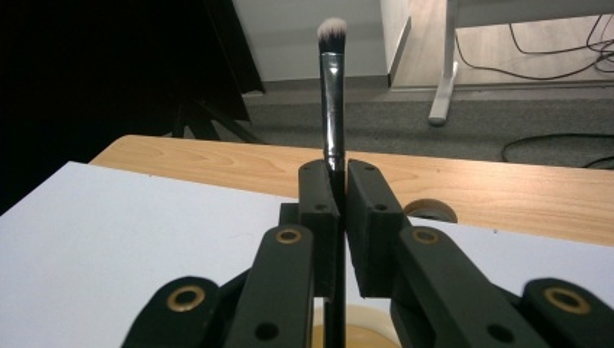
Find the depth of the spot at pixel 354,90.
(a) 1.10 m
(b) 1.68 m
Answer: (b) 1.68 m
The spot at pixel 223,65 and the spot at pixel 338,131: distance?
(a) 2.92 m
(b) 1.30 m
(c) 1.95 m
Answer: (b) 1.30 m
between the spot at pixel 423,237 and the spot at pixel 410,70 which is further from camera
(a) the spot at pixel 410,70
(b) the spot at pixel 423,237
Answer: (a) the spot at pixel 410,70
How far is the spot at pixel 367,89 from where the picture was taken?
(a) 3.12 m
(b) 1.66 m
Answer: (b) 1.66 m
